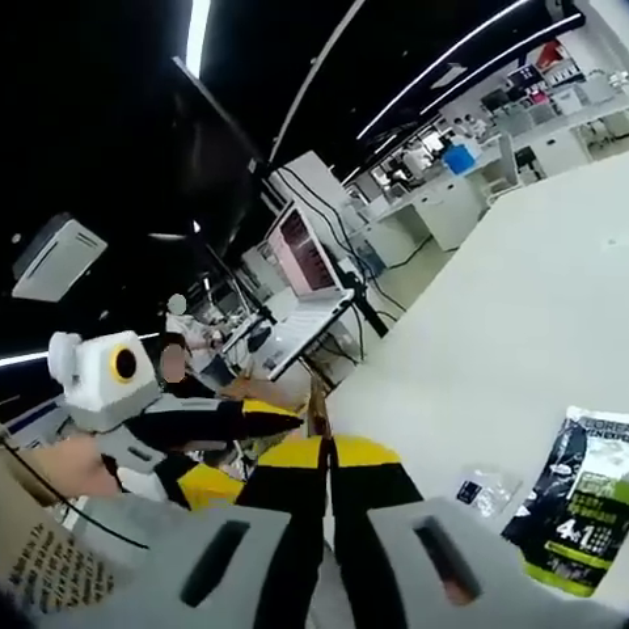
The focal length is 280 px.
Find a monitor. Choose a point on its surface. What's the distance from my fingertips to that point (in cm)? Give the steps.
Where the fingertips would meet: pixel (350, 426), depth ≈ 12.8 cm
Monitor: pixel (298, 252), depth ≈ 69.7 cm
Forward = object depth - fingertip depth = 69.7 - 12.8 = 56.9 cm
Right of the fingertips ≈ -8.8 cm
Down from the fingertips ≈ -21.5 cm
Straight-line distance = √(forward² + right² + down²) = √(56.9² + (-8.8)² + (-21.5)²) = 61.5 cm
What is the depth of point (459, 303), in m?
0.527
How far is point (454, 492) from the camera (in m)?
0.219
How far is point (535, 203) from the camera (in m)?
0.611
